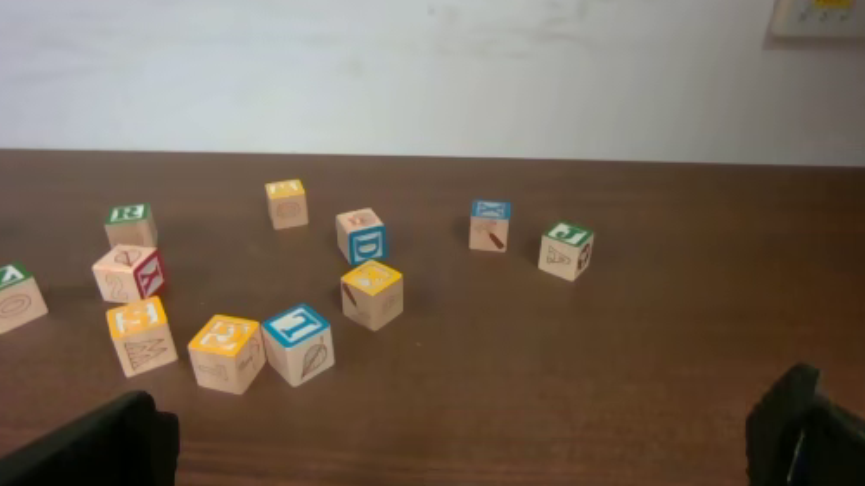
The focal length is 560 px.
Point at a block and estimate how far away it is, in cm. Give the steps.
Location: (227, 343)
Edge pixels: (188, 347), (265, 361)
Span in pixels = √((265 - 188)² + (361 - 347)²) = 78 px
True span ≈ 4.4 cm
Distance = focal length × true span / span in pixels = 560 × 4.4 / 78 = 31.6 cm
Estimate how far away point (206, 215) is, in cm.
51.4
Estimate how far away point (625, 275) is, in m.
0.442
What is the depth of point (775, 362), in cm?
36.1
